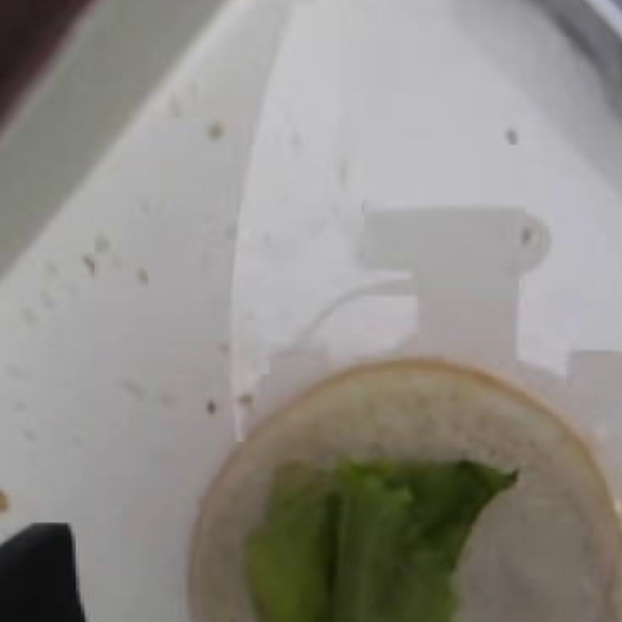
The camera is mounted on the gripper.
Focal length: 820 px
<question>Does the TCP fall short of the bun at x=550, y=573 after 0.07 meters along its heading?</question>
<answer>no</answer>
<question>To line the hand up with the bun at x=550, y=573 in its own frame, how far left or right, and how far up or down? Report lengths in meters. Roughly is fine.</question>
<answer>0.04 meters right and 0.03 meters down</answer>
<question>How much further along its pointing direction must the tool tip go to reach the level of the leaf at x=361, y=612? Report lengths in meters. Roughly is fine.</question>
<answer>0.03 meters</answer>
